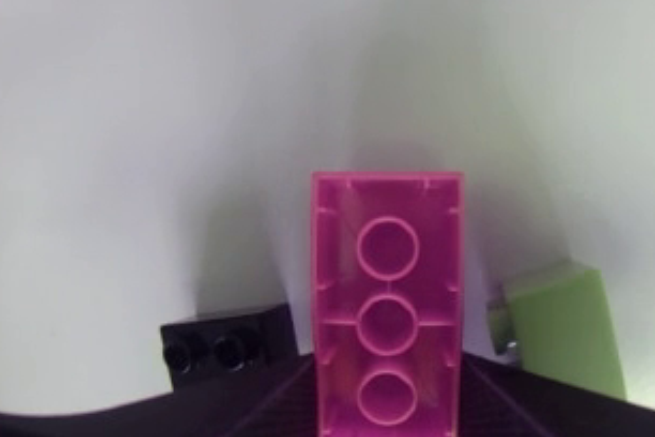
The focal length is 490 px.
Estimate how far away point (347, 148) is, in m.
0.126
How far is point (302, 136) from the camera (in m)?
0.128
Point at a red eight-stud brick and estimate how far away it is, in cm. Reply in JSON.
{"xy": [388, 307], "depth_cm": 10.3}
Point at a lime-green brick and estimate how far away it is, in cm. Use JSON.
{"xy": [564, 328], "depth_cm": 9.6}
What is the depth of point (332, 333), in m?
0.104
